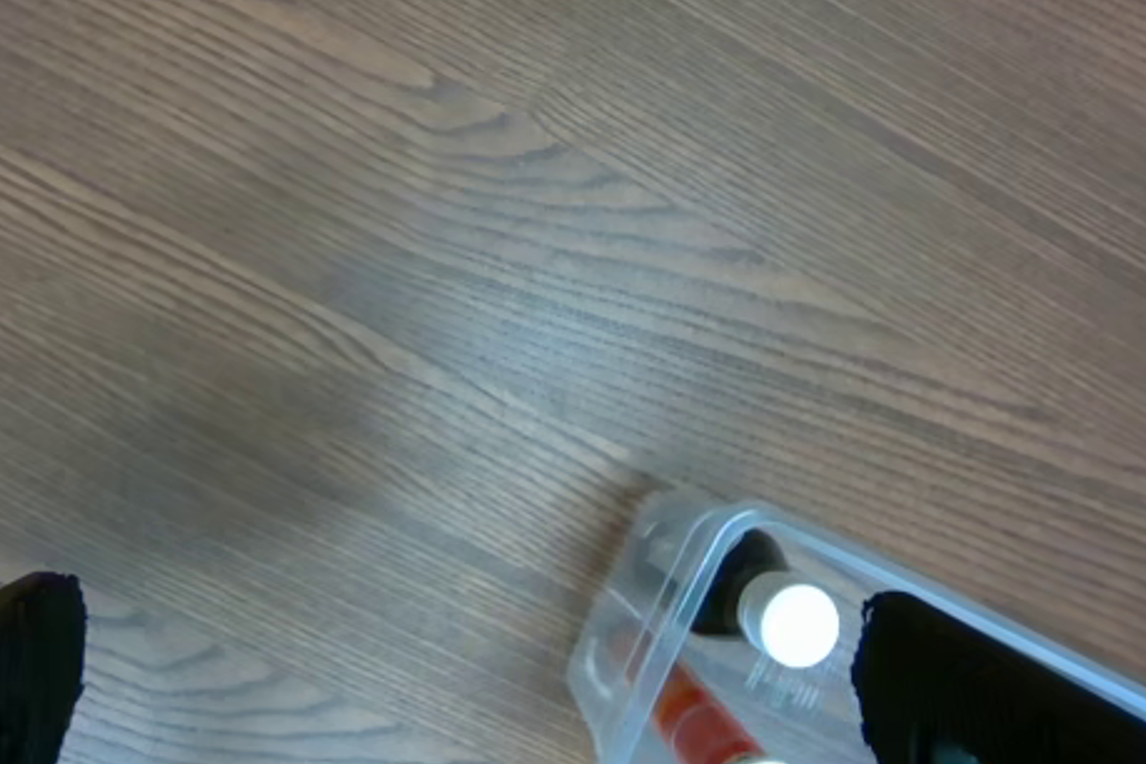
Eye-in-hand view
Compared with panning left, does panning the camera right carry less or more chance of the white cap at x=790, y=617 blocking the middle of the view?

more

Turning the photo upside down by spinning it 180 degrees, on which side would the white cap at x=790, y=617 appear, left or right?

left

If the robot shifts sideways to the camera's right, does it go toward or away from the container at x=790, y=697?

toward

